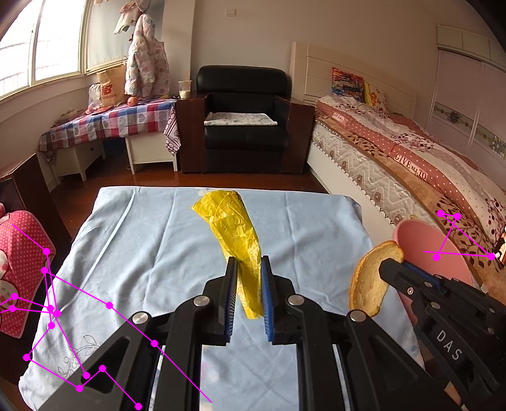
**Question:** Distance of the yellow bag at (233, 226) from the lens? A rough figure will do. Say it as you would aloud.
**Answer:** five inches

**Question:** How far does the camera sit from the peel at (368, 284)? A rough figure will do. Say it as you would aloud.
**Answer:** five inches

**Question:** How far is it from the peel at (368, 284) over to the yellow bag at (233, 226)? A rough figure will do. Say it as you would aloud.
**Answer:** five inches

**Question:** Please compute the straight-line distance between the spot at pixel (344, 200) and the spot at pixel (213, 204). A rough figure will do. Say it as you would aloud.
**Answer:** thirteen inches

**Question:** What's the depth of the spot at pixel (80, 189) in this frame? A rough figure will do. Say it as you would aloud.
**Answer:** forty-seven inches

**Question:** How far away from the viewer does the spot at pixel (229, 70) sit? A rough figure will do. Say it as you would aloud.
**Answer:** fifty-seven inches

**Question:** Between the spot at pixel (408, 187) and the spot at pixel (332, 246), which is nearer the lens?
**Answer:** the spot at pixel (332, 246)

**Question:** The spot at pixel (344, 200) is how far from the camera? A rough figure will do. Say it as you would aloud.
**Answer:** fifteen inches

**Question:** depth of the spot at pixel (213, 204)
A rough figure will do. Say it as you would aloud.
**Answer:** five inches

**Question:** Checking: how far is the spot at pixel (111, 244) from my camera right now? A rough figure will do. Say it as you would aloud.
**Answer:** ten inches

